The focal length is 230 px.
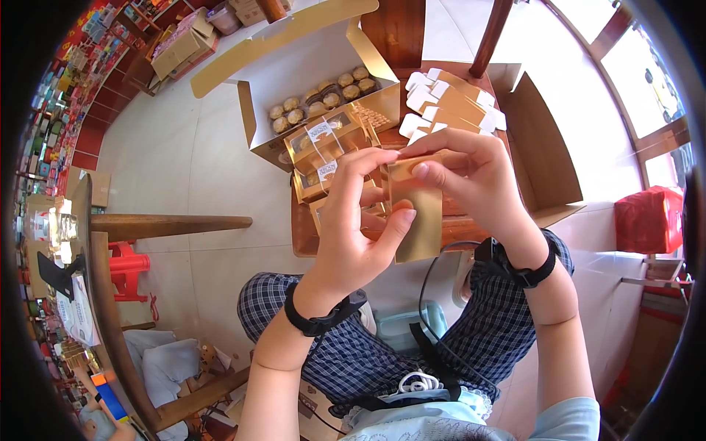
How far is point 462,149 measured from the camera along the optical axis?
14.9 cm

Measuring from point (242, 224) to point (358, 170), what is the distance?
852mm

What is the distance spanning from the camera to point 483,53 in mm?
299

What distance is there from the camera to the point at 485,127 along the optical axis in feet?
1.146

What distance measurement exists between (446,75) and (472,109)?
0.300 feet

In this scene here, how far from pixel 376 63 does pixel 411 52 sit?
0.167 meters

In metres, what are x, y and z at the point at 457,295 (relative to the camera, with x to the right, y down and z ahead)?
(0.338, 0.239, 0.670)

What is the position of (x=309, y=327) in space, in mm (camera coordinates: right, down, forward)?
(-50, 113, 223)

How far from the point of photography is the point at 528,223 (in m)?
0.152

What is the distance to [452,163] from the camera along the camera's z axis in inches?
7.53

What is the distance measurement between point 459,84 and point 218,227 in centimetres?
86.3

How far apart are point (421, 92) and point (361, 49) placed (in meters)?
0.161

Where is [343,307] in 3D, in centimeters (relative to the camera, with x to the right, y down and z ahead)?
(-1.5, 10.5, 26.7)

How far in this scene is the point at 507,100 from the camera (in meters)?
0.671

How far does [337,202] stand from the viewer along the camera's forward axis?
0.168m

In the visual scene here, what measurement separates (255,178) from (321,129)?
0.787 meters

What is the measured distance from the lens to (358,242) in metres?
0.174

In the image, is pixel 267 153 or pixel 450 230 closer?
pixel 267 153

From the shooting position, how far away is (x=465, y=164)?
188mm
